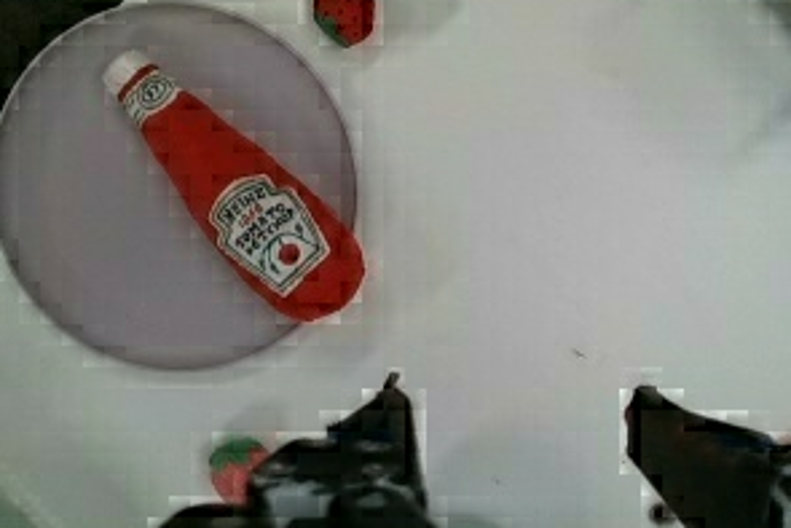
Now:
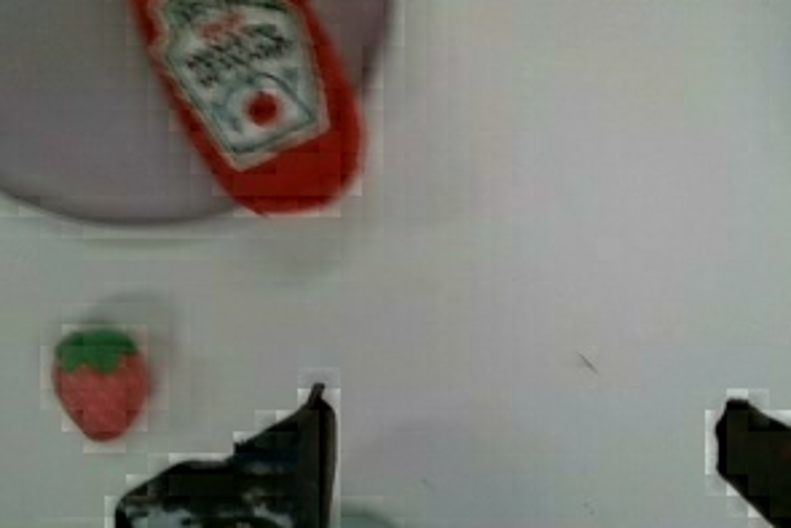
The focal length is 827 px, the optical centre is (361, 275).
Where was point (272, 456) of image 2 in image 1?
on the gripper
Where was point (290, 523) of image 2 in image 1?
on the gripper
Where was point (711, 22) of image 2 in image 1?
out of view
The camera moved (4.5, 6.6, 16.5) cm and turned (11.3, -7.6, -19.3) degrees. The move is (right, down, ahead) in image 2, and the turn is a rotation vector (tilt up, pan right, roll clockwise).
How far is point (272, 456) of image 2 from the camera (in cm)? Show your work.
In image 1: it moves with the camera, so can't triangulate
Estimated depth ~ 12.8 cm
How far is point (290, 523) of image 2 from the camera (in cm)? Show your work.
In image 1: it moves with the camera, so can't triangulate
Estimated depth ~ 10.9 cm
